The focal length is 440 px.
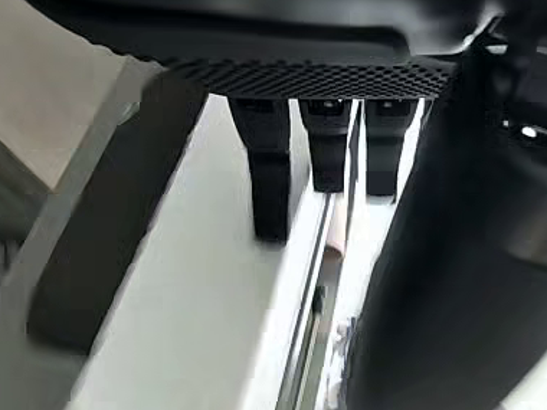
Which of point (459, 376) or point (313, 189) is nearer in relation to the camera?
point (459, 376)

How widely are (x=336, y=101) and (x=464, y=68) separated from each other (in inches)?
1.83

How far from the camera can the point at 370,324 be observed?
0.082 metres

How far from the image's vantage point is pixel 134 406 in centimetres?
15.3

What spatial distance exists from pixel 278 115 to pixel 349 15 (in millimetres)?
57

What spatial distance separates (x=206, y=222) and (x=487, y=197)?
0.400 feet

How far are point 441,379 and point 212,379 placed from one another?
95 mm

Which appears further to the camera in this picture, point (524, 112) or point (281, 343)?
point (281, 343)

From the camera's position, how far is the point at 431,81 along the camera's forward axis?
0.074 metres

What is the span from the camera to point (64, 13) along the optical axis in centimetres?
6.7

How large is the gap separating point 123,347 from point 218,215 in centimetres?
5.3

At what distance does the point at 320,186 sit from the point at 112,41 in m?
0.091

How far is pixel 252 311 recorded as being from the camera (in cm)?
15.2

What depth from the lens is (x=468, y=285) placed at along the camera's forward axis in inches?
2.50

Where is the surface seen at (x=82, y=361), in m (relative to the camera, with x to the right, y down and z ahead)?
(-0.101, 0.085, 0.269)

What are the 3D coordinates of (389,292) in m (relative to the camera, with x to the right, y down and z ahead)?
(0.021, 0.016, 0.077)

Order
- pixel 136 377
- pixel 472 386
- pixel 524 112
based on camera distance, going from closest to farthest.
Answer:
pixel 524 112 → pixel 472 386 → pixel 136 377

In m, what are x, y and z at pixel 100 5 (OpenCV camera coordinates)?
(-0.023, -0.027, 0.064)

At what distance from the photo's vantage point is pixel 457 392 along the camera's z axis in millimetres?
73

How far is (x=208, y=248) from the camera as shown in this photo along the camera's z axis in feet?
0.536

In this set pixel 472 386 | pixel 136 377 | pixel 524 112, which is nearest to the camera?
pixel 524 112

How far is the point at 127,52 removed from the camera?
7.3 centimetres
